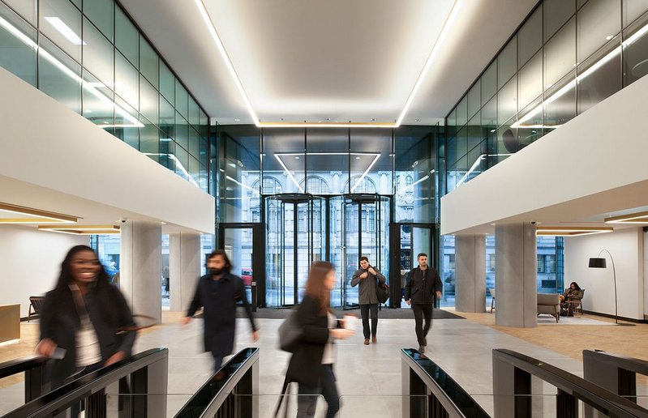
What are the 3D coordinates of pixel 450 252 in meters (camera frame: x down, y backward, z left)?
(1.58, -17.94, -4.61)

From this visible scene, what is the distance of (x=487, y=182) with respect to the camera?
12.1 meters

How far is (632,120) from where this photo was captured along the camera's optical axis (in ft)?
19.1

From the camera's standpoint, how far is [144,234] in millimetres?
12180

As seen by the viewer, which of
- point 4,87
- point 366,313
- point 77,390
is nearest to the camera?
point 77,390

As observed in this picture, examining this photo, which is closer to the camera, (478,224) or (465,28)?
(465,28)

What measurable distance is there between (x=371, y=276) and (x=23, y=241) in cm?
1218

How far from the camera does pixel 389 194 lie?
58.0 ft

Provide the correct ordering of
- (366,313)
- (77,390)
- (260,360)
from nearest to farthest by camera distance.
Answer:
(77,390) → (260,360) → (366,313)

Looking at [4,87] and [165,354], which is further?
[4,87]

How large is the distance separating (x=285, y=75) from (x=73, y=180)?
6.83 m

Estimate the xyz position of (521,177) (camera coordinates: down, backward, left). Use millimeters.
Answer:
(-634, -9742, -3918)

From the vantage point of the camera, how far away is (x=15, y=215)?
11.9m

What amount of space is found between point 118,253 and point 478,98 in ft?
57.1

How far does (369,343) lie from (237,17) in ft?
22.3

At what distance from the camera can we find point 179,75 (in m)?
13.3

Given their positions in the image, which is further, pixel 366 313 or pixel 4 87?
pixel 366 313

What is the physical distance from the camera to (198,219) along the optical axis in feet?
48.8

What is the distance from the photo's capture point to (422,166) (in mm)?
18328

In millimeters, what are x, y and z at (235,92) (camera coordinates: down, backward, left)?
(-3405, -14398, 2587)

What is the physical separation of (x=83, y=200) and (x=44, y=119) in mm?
1735

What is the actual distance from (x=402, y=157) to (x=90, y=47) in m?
11.8

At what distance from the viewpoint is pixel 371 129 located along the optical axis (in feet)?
59.4
